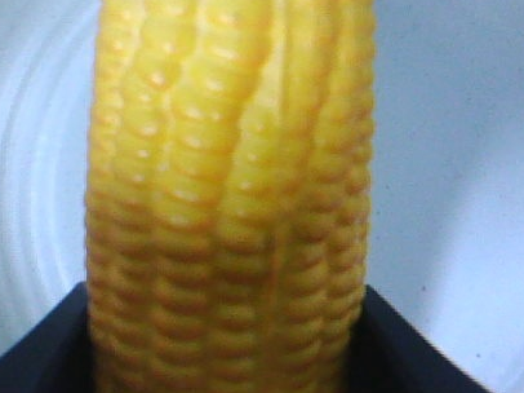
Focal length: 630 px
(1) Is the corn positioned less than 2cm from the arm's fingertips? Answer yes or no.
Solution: No.
